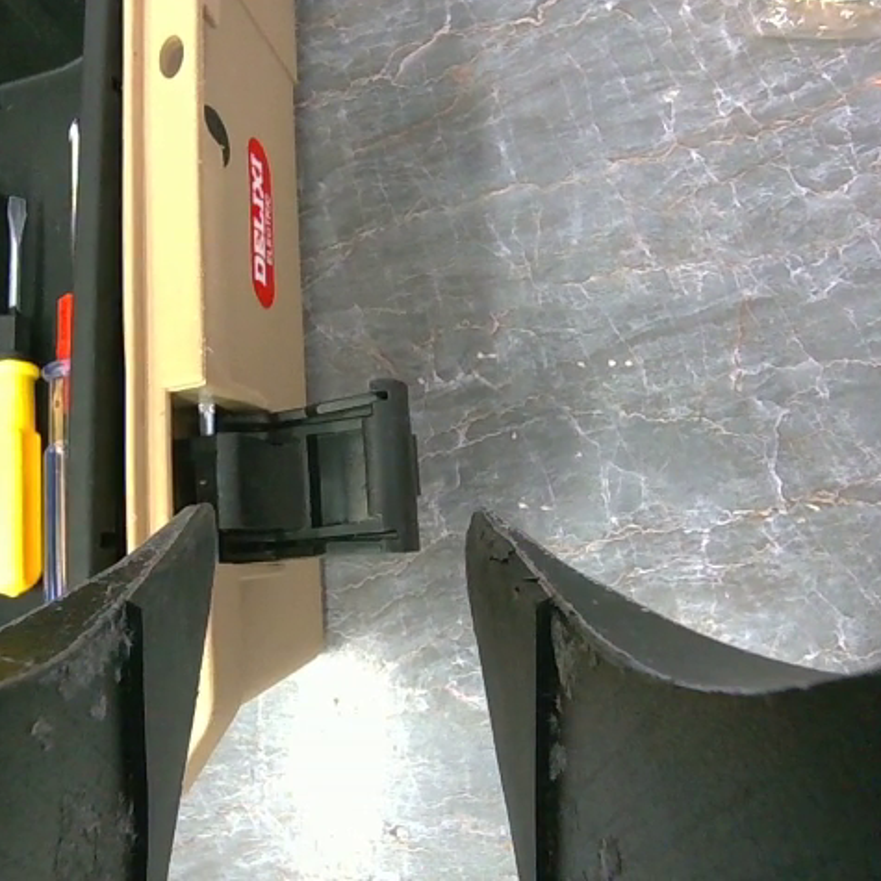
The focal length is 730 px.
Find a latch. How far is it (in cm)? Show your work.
Position in the image: (312, 481)
Edges: (291, 410), (301, 555)
Span in the image = sqrt((301 - 291)^2 + (555 - 410)^2) = 145 px
Actual span ≈ 4.7 cm
Distance from the camera = focal length * actual span / span in the image = 730 * 4.7 / 145 = 23.7 cm
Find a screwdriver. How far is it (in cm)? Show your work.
Position in the image: (12, 536)
Edges: (12, 197), (12, 596)
Span in the image = 596 - 197 = 399 px
Actual span ≈ 14.9 cm
Distance from the camera = focal length * actual span / span in the image = 730 * 14.9 / 399 = 27.3 cm
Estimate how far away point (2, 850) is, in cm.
6.3
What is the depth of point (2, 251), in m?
0.278
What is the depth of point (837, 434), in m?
0.303
